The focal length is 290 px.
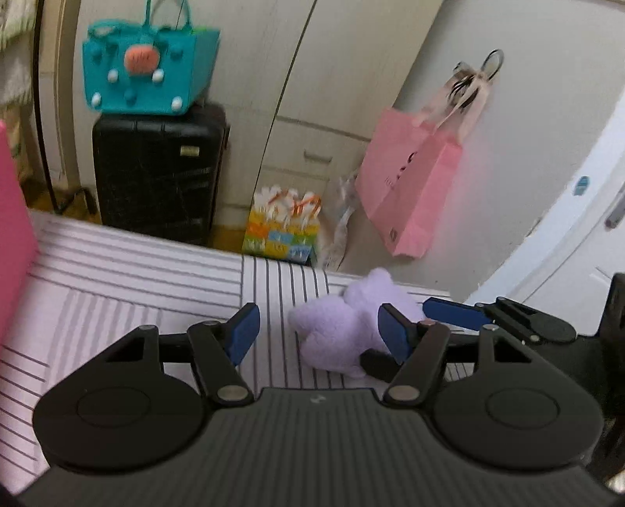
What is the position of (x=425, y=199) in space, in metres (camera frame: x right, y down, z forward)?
(0.214, -0.081, 0.536)

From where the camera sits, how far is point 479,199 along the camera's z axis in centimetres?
47.3

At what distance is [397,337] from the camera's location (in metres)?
0.11

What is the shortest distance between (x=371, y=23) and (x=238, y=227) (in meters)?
0.85

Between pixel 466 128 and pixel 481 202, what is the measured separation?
0.17 metres

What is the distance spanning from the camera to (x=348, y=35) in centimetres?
66.1

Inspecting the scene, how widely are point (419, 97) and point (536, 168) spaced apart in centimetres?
48.6

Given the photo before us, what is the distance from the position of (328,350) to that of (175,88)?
63.7 cm

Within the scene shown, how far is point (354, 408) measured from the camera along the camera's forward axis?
55mm

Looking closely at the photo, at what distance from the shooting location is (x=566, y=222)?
33.1 cm

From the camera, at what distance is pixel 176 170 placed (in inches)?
25.45

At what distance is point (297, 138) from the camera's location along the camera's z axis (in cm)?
88.6

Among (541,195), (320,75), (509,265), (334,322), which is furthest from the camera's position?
(320,75)

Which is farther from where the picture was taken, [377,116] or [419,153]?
[377,116]

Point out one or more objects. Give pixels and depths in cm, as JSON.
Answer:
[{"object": "lilac plush toy", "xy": [340, 319], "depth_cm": 17.9}, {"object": "striped bedsheet", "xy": [116, 281], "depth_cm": 16.8}]

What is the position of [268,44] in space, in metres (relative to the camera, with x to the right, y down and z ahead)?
(-0.127, -0.533, 0.653)

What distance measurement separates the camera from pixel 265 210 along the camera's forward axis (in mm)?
958

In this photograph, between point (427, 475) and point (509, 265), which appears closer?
point (427, 475)
